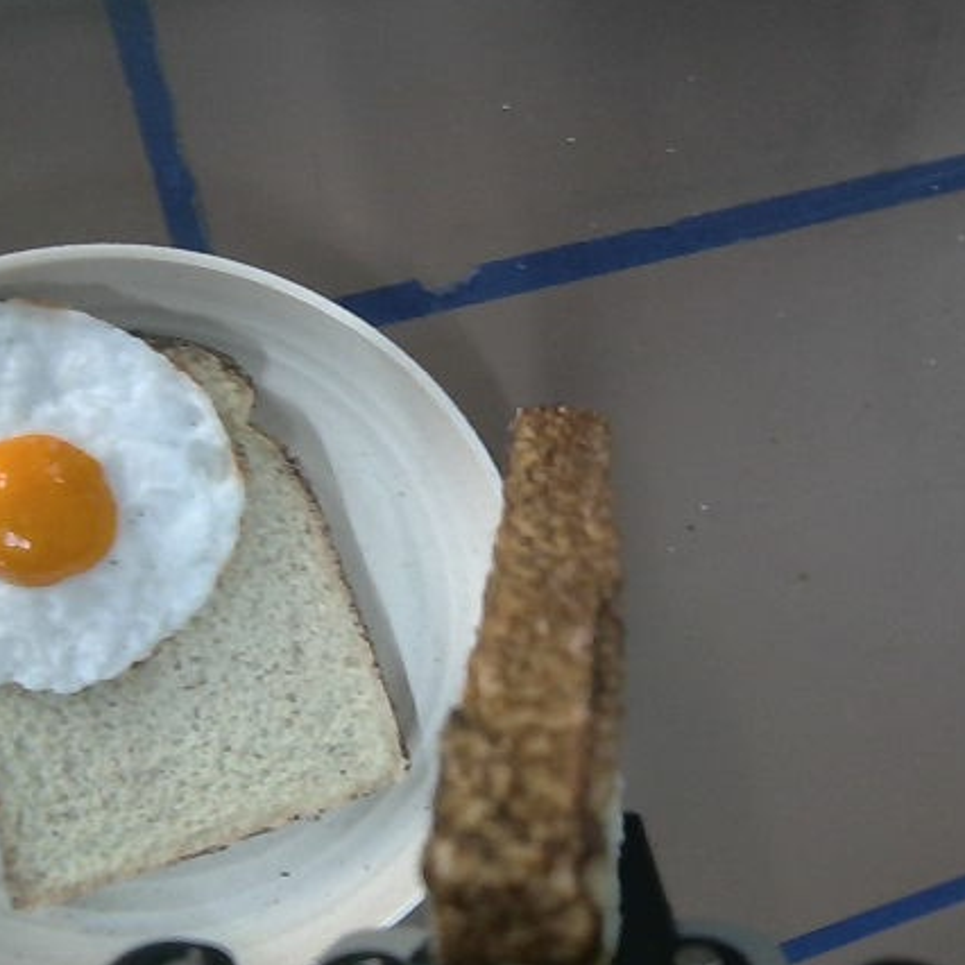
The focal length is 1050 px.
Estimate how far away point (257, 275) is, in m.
0.244
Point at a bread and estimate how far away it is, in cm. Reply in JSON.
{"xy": [522, 848], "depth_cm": 10.6}
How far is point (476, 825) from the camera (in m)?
0.107
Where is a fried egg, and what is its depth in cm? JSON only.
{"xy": [35, 485], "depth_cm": 23.6}
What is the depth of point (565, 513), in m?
0.157
